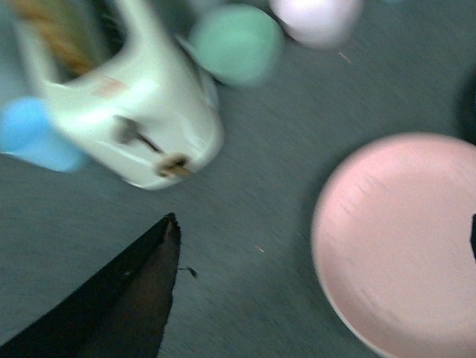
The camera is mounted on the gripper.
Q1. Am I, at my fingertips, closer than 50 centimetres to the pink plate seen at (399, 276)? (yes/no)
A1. Yes

